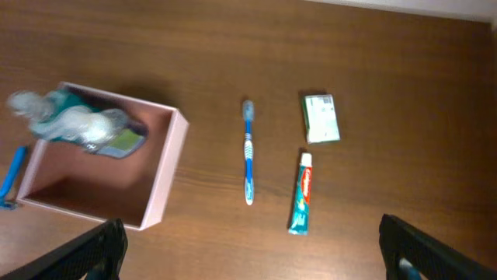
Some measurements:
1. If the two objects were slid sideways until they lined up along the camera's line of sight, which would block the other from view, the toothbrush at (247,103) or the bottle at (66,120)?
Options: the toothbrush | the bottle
the bottle
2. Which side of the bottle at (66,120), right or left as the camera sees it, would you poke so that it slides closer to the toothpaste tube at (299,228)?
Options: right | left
left
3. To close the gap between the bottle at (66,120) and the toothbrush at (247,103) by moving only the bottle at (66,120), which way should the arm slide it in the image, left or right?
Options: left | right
right
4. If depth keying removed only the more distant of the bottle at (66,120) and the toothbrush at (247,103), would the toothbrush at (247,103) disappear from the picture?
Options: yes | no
yes
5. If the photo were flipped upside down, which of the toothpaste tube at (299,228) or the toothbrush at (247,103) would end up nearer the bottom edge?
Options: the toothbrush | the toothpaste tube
the toothbrush
